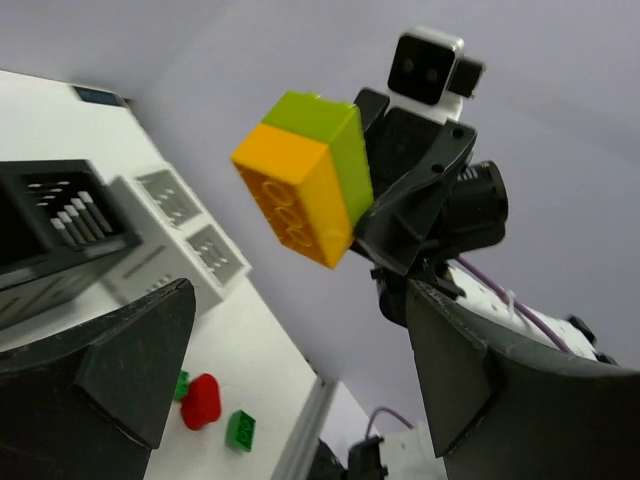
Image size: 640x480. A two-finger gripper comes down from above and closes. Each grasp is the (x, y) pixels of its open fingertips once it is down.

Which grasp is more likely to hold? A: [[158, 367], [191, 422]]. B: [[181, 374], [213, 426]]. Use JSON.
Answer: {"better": "B", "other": "finger_hits_object"}

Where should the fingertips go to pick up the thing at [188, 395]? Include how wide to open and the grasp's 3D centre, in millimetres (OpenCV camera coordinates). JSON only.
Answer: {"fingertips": [[181, 373], [208, 434]], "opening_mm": 85, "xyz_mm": [-153, 208, 508]}

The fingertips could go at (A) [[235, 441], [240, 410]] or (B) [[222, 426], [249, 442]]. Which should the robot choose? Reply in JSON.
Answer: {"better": "B", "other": "finger_hits_object"}

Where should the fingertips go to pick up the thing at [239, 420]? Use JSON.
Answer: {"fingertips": [[227, 401], [250, 461]]}

